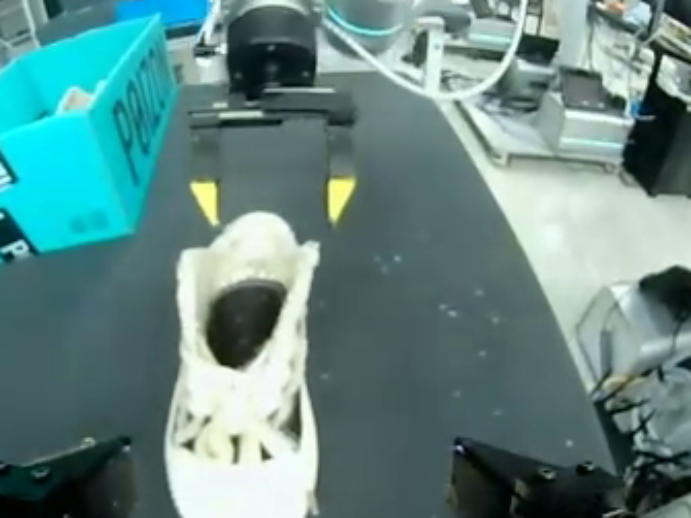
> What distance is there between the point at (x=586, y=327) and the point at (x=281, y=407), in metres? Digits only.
1.009
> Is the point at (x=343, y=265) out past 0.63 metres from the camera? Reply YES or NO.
NO
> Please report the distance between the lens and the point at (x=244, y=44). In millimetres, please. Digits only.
293
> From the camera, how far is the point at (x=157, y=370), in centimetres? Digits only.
31.5
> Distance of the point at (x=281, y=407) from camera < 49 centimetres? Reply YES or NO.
YES
